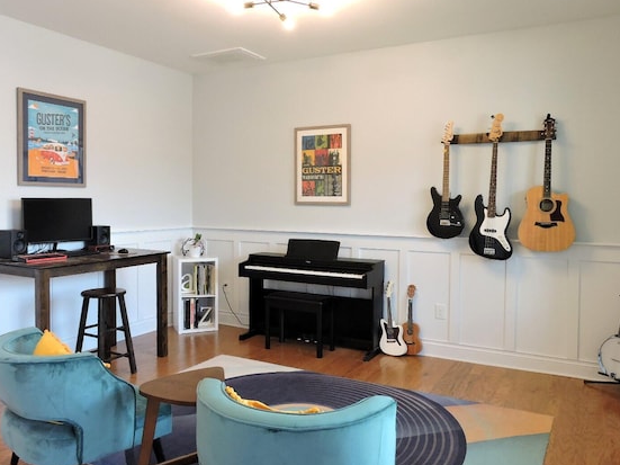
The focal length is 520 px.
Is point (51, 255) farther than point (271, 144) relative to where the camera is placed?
No

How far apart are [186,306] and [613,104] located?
13.0ft

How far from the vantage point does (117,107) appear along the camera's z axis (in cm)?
469

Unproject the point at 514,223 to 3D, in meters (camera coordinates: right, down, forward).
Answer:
(1.58, -0.07, 4.02)

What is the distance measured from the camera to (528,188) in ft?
12.9

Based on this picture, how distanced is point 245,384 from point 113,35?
293 centimetres

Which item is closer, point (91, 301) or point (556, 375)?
point (556, 375)

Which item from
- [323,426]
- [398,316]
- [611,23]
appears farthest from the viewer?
[398,316]

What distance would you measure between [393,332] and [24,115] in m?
3.36

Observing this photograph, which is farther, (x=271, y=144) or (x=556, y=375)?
(x=271, y=144)

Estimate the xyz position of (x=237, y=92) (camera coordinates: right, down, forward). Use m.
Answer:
(-0.73, -1.41, 5.24)

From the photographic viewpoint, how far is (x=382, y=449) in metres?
1.56

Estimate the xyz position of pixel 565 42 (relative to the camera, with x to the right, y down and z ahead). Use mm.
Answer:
(1879, -1399, 3784)

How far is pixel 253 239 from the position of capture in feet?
17.2

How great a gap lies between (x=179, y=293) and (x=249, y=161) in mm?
1457

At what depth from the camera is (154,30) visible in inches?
160

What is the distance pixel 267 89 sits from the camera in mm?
5072

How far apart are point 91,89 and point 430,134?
290cm

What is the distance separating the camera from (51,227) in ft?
13.0

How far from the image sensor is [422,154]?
4347 millimetres

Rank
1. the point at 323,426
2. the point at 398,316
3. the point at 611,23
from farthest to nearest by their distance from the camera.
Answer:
the point at 398,316 > the point at 611,23 > the point at 323,426

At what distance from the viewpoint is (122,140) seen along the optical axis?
4747mm

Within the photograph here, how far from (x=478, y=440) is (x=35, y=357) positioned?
7.34 feet
